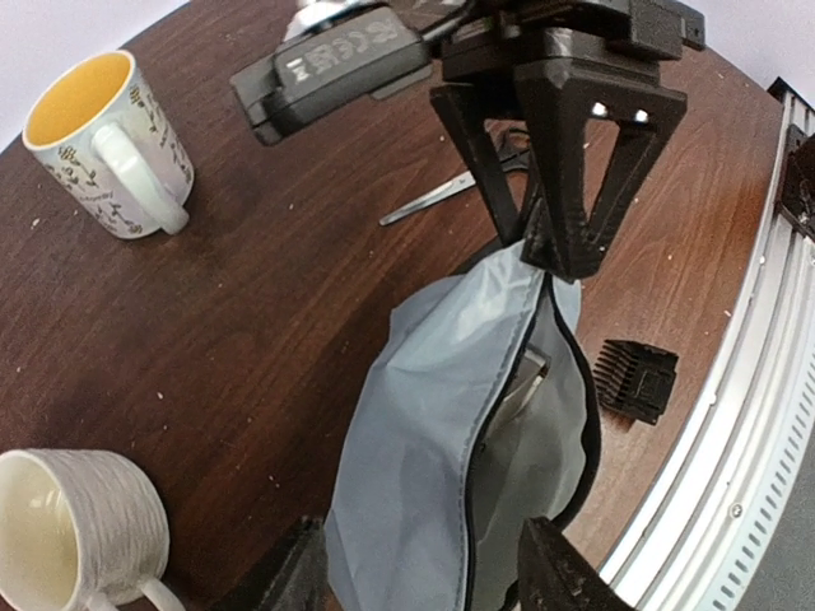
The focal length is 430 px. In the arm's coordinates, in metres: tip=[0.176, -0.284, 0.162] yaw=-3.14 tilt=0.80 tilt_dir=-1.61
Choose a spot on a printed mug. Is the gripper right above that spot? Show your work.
Printed mug: at (99, 133)
Going straight down, the gripper lands at: (416, 521)
Offset right in the picture ≈ -0.182 m
Offset up in the picture ≈ 0.177 m
Picture right, in the arm's axes = (cos(yaw), sin(yaw)) = (cos(-3.14), sin(-3.14)) = (-1.000, -0.002)
Picture up, in the arm's axes = (-sin(yaw), cos(yaw)) = (0.002, -1.000)
Move = offset right × picture right + offset up × picture up = -0.182 × (-1.000, -0.002) + 0.177 × (0.002, -1.000) = (0.182, -0.177) m
Target = tip + move = (0.176, -0.284) + (0.182, -0.177) = (0.358, -0.461) m
Distance to move = √(0.182² + (-0.177)²) = 0.254 m
Lined up (within 0.02 m)? 0.254 ≥ 0.02, so no
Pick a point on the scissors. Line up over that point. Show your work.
Scissors: at (513, 140)
Going straight down, the gripper lands at: (416, 521)
Offset right in the picture ≈ 0.079 m
Offset up in the picture ≈ 0.271 m
Picture right, in the arm's axes = (cos(yaw), sin(yaw)) = (cos(-3.14), sin(-3.14)) = (-1.000, -0.002)
Picture up, in the arm's axes = (-sin(yaw), cos(yaw)) = (0.002, -1.000)
Move = offset right × picture right + offset up × picture up = 0.079 × (-1.000, -0.002) + 0.271 × (0.002, -1.000) = (-0.078, -0.271) m
Target = tip + move = (0.176, -0.284) + (-0.078, -0.271) = (0.098, -0.555) m
Distance to move = √((-0.078)² + (-0.271)²) = 0.282 m
Lined up before the move (within 0.02 m)? 0.282 ≥ 0.02, so no
